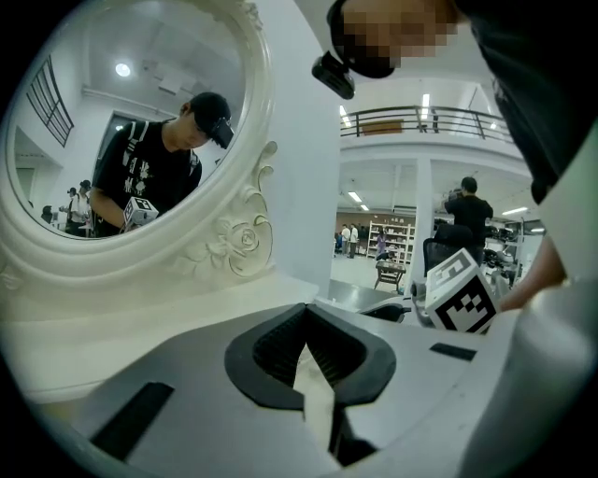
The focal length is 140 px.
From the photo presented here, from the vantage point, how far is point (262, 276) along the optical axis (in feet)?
1.020

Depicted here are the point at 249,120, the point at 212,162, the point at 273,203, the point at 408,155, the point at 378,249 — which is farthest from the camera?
the point at 378,249

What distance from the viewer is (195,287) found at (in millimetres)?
193

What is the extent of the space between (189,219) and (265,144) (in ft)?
0.694

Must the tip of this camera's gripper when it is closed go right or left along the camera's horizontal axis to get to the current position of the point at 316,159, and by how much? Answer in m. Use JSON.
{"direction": "right", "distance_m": 0.051}

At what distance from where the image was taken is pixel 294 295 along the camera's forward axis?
251 mm

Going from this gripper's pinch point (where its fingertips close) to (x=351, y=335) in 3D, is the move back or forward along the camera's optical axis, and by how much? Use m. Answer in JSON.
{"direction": "back", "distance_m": 0.051}

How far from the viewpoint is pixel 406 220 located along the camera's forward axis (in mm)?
3840

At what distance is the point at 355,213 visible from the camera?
4.746m

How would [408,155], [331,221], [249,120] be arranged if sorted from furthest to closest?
[408,155], [331,221], [249,120]

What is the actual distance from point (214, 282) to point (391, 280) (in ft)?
10.945

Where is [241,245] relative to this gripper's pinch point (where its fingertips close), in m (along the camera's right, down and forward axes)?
(-0.116, -0.043, 0.133)

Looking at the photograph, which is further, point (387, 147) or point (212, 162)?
point (387, 147)

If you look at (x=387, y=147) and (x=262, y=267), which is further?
(x=387, y=147)

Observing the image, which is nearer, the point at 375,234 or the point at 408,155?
the point at 408,155

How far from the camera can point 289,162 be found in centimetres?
37.0

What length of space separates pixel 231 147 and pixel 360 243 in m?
4.788

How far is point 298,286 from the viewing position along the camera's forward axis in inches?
11.64

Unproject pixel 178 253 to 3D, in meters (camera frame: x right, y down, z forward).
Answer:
(-0.177, 0.021, 0.165)

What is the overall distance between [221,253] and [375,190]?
14.659 ft

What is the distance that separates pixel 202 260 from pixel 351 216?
16.614ft

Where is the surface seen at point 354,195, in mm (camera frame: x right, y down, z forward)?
(1586, -1304, 3939)

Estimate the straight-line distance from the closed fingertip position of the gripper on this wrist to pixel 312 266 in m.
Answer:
0.488

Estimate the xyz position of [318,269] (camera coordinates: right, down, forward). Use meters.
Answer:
(0.079, 0.142, 0.646)

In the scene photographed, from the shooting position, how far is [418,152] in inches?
67.99

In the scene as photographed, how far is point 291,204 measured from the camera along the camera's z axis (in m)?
0.406

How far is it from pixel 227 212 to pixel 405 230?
501.8cm
